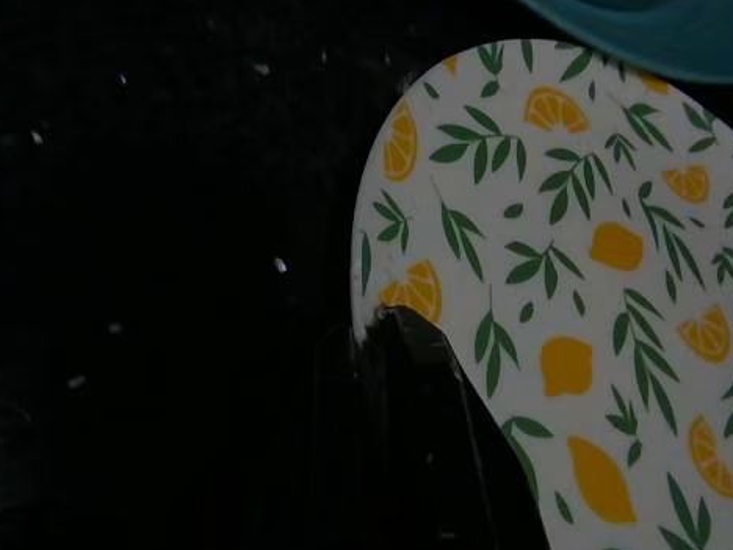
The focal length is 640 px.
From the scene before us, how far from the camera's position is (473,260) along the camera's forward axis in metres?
0.145

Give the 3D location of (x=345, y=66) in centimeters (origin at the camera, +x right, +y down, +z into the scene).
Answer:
(-0.5, -5.2, 15.7)

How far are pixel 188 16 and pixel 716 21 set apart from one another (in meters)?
0.194

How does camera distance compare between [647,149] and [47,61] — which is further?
[647,149]

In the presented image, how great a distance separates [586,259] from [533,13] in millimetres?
78

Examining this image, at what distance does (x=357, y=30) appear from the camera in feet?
0.530

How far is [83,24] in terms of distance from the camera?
0.430ft

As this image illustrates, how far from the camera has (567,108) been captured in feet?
0.594

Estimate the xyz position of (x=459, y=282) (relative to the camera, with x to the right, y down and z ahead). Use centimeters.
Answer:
(2.0, 0.2, 14.0)

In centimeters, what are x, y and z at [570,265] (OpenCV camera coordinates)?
(5.0, -0.2, 16.1)

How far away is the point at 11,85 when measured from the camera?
0.118 m

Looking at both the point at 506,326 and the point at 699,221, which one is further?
the point at 699,221

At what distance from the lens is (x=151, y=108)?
13.2 cm

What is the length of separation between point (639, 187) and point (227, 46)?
12.3 cm

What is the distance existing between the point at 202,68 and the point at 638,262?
123mm

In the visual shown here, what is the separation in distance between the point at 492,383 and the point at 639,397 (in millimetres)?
43

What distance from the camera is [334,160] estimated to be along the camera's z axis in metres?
0.149

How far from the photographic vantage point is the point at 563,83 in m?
0.181

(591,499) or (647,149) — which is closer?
(591,499)

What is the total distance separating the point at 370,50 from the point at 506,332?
0.078m

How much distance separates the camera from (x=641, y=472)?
14.5 cm
